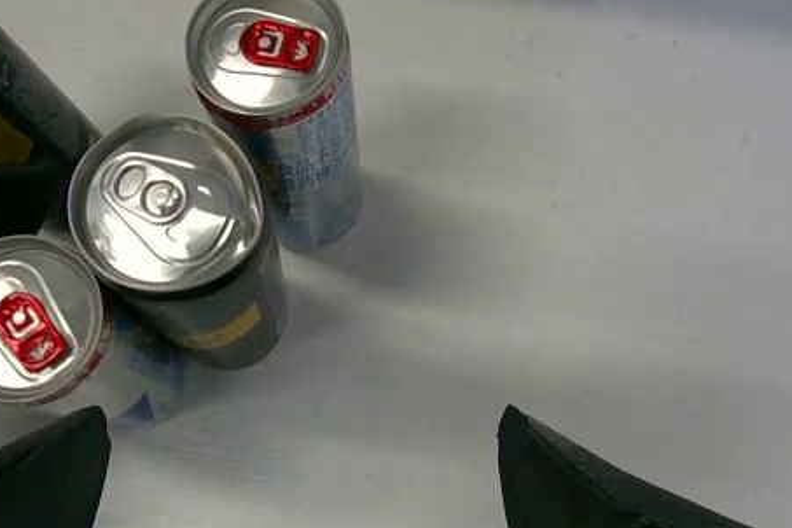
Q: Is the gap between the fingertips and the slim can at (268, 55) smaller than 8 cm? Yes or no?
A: no
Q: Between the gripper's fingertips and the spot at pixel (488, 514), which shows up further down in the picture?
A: the spot at pixel (488, 514)
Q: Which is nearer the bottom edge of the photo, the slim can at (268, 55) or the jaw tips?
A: the jaw tips
